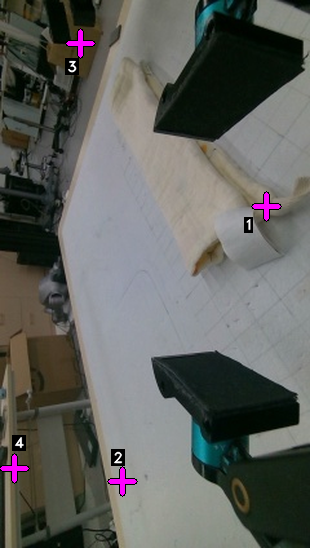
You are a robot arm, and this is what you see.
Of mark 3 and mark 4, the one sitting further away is mark 3.
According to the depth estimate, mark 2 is 0.34 meters from the camera.
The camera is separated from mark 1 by 0.18 meters.
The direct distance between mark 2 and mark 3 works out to 3.25 meters.
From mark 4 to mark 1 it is 1.46 meters.
